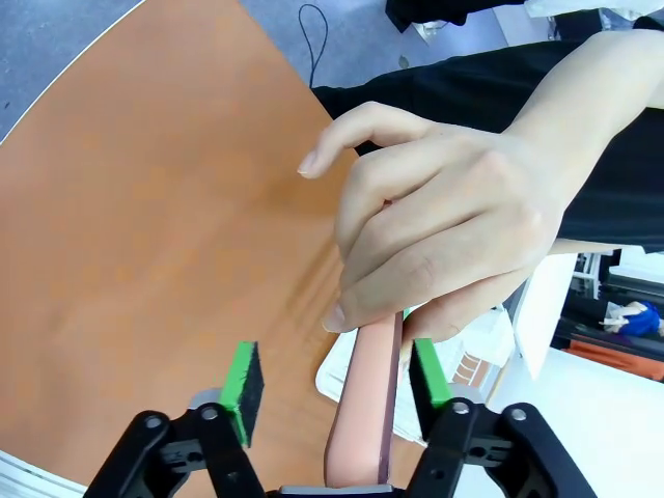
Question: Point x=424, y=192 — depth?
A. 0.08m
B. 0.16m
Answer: B

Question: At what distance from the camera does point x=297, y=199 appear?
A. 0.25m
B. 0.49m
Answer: B

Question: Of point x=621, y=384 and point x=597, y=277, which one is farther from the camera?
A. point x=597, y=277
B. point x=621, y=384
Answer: A

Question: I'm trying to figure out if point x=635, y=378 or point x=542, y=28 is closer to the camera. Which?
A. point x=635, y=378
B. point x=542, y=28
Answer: A

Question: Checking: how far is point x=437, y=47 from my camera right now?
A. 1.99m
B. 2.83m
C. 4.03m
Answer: A

